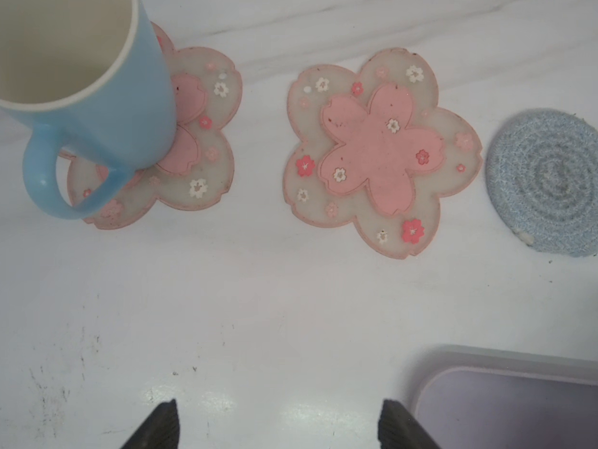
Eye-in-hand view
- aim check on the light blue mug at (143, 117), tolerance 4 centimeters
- no
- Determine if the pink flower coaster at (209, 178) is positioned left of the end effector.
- yes
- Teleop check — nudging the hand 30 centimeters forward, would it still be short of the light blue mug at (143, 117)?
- no
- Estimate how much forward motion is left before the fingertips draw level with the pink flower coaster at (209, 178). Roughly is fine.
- About 17 centimeters, forward only.
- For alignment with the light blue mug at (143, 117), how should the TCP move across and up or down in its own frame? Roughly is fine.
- It's 7 centimeters to the left and 6 centimeters up in the gripper's frame.
